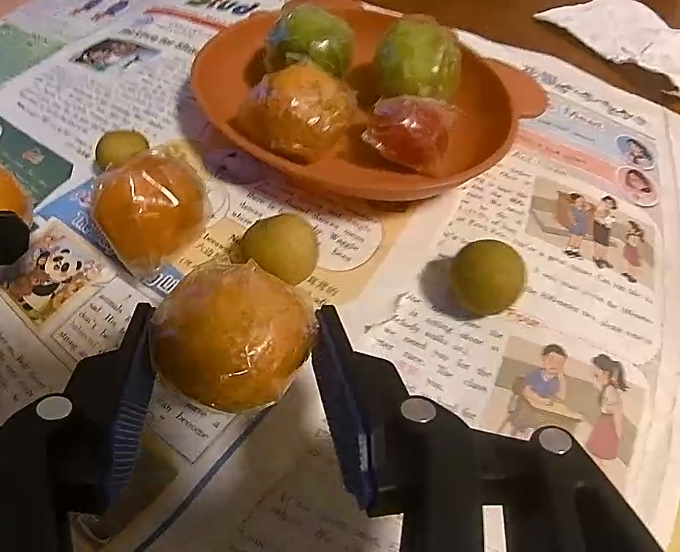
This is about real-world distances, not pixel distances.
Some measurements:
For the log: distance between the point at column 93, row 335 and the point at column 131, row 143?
3.3 in

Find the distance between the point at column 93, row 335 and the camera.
5.9 in

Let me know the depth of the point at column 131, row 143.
7.1 in

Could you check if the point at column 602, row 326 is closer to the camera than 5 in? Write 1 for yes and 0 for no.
0

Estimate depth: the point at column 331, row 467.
5.2 in

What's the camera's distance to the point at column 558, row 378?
5.9 in

